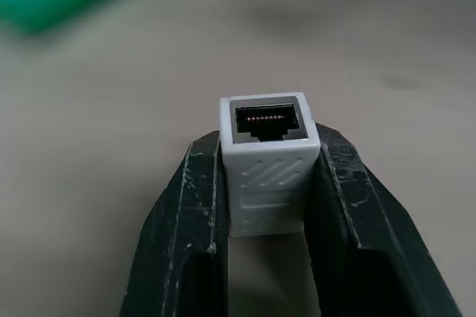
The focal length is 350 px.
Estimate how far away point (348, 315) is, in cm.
6.4
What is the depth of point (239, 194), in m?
0.078
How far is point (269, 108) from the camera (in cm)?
8.4
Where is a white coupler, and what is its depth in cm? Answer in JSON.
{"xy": [268, 163], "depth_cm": 7.3}
